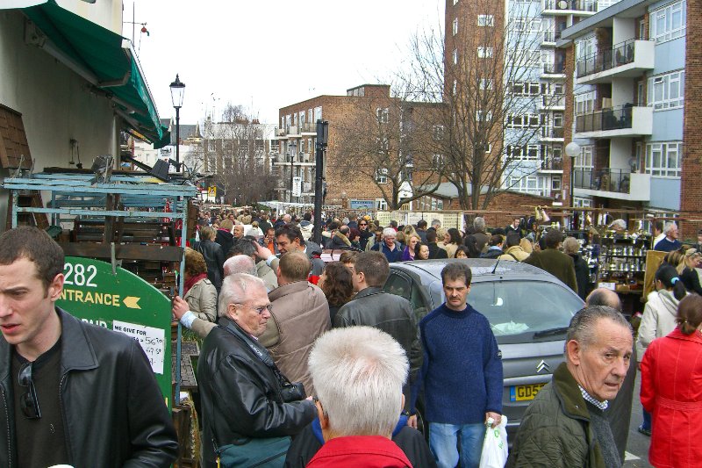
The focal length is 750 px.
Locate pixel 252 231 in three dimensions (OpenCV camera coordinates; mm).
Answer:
(-2200, -59, 16703)

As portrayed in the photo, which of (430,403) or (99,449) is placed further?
(430,403)

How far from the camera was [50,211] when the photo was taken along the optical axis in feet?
17.1

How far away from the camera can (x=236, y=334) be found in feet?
13.5

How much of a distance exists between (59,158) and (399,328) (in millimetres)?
5664

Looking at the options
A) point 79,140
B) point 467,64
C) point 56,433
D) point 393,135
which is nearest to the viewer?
point 56,433

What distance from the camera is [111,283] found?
4535mm

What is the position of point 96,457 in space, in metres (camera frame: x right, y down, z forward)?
(-0.97, 0.86, 2.87)

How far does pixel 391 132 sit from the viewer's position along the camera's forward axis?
43031 mm

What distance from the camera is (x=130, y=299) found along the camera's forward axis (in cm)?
456

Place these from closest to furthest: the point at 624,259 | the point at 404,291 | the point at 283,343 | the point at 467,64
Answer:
the point at 283,343
the point at 404,291
the point at 624,259
the point at 467,64

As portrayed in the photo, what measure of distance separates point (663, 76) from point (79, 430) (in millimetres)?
35671

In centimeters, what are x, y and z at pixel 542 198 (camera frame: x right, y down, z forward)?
(1252, -229, 4894)

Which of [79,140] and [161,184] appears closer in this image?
[161,184]

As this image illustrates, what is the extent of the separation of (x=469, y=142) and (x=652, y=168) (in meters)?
11.5

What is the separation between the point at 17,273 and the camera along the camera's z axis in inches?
108

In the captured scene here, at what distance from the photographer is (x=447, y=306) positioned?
19.1 ft

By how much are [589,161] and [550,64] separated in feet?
98.2

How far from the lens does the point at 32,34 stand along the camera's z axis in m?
7.10

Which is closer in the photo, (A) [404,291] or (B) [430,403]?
(B) [430,403]

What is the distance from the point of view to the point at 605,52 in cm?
3741

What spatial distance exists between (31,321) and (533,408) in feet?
6.87

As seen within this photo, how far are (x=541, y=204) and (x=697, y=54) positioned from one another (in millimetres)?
17633
